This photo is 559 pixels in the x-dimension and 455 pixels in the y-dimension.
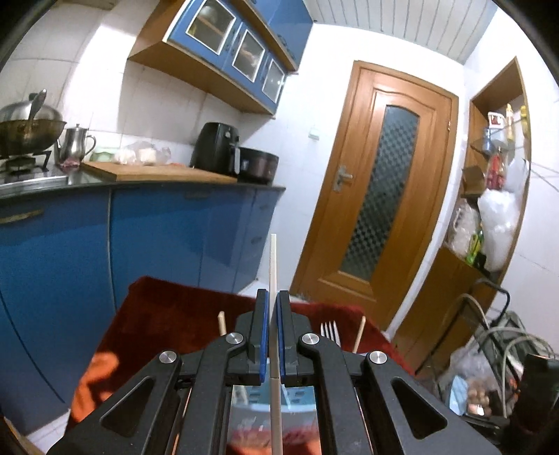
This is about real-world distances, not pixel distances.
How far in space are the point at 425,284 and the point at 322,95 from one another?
1.51 meters

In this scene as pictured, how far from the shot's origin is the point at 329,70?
4.076ft

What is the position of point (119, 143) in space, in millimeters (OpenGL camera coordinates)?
(-754, 467, -772)

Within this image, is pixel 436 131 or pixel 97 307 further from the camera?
pixel 436 131

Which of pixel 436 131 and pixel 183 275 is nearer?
pixel 183 275

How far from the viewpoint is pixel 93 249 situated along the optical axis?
16.89 inches

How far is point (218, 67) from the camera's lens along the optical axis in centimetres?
76.8

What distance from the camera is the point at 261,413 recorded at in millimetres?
144

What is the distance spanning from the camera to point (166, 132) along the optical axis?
1.01 m

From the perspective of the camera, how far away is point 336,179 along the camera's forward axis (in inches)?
55.68

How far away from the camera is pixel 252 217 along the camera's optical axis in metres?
1.31

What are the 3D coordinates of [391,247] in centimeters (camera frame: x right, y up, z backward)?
(82.2, -6.0, -135.9)

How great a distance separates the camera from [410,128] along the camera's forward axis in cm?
114.6

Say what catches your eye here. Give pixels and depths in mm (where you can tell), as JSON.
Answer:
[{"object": "pale chopstick", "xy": [273, 266]}, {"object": "wooden door", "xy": [384, 196], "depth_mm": 1325}]

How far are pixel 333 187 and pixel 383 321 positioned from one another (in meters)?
1.09

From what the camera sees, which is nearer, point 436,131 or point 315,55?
point 436,131

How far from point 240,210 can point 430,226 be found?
4.166 feet

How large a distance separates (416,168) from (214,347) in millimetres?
1584
